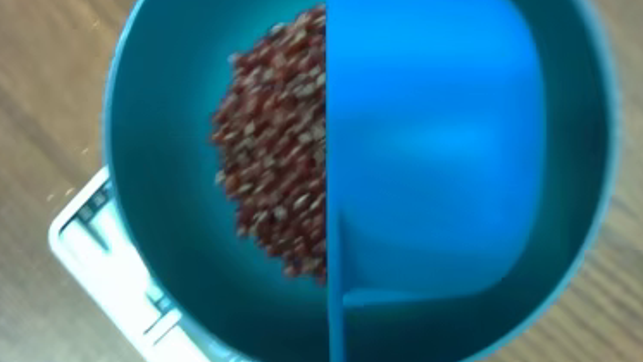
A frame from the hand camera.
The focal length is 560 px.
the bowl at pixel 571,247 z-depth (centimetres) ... 17.5
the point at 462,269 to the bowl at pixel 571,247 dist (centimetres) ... 4.3
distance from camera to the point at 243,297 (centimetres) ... 22.2
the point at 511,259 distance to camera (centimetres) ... 20.1
